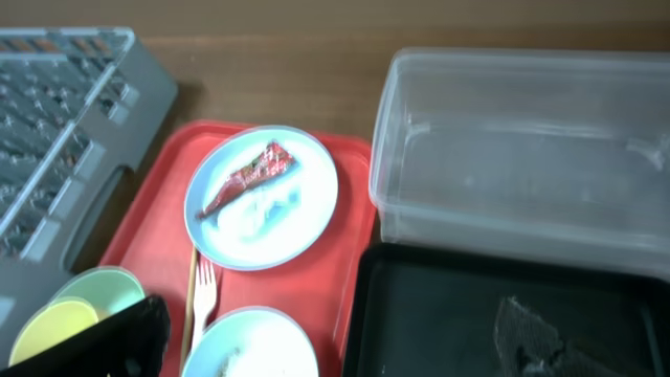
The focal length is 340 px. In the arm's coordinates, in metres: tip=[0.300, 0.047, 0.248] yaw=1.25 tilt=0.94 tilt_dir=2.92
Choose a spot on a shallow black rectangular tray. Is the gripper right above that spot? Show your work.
Shallow black rectangular tray: pixel (440, 313)
Going straight down, the gripper lands at: (365, 356)
Error right in the picture ≈ 0.074 m
Error up in the picture ≈ 0.038 m
Picture right, in the arm's axes = (cos(yaw), sin(yaw)) = (cos(1.25), sin(1.25)) = (0.315, 0.949)
Picture up, in the arm's axes = (-sin(yaw), cos(yaw)) = (-0.949, 0.315)
Move = error right × picture right + error up × picture up = 0.074 × (0.315, 0.949) + 0.038 × (-0.949, 0.315) = (-0.013, 0.082) m
New position = tip + move = (0.300, 0.047) + (-0.013, 0.082) = (0.287, 0.129) m
Length of the move = √((-0.013)² + 0.082²) = 0.083 m
Lined up (within 0.02 m)? 0.083 ≥ 0.02, so no
